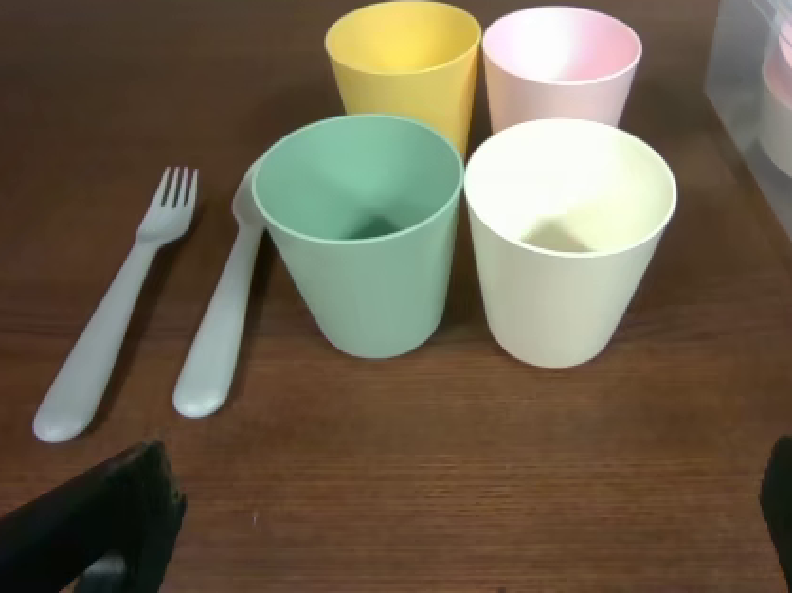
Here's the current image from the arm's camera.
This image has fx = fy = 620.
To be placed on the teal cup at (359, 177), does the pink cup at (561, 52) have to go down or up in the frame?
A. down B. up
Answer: A.
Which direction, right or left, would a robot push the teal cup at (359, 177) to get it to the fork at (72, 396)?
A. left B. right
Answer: A.
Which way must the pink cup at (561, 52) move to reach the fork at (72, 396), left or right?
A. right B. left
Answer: B.
